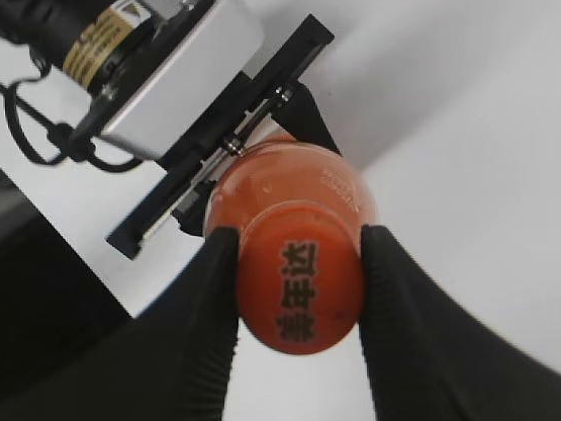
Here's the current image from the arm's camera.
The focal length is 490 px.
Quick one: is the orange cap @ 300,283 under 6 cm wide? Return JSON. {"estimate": true}
